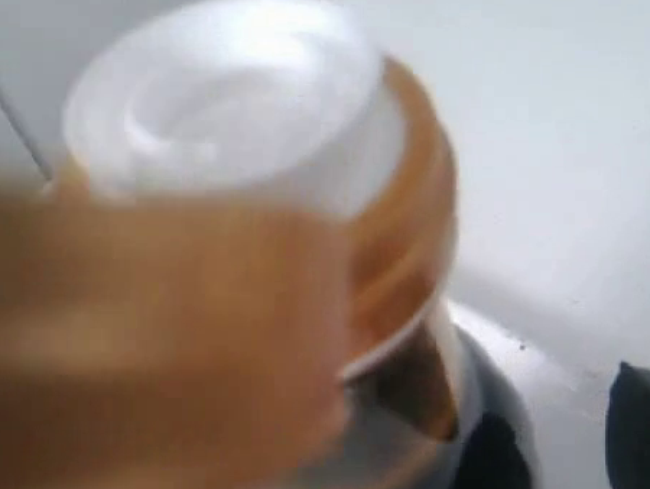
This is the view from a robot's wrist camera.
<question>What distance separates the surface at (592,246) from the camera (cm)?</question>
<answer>Approximately 35 centimetres</answer>
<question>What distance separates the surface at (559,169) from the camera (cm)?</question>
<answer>Approximately 39 centimetres</answer>
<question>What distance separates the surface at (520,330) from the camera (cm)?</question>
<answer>Approximately 33 centimetres</answer>
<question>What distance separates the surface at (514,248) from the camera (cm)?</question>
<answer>Approximately 36 centimetres</answer>
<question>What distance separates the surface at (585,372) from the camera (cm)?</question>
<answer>Approximately 31 centimetres</answer>
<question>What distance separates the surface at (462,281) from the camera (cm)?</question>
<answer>Approximately 35 centimetres</answer>
